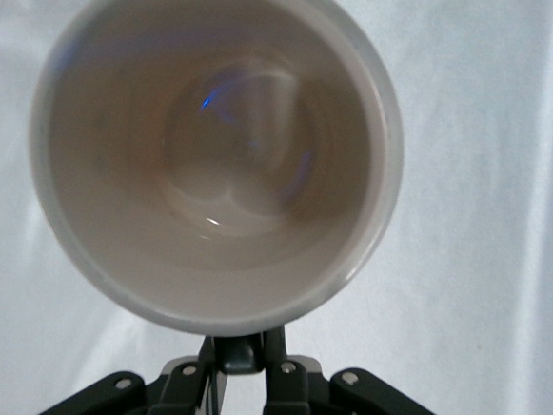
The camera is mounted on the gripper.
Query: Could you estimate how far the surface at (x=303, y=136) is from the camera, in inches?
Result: 6.7 inches
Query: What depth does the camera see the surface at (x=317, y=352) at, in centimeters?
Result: 26.7 centimeters
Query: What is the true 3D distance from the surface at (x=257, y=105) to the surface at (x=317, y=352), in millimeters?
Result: 186 millimeters
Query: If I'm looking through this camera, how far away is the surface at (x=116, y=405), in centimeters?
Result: 10.1 centimeters
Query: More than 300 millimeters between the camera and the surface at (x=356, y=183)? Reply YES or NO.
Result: NO
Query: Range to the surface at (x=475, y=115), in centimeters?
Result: 25.7 centimeters
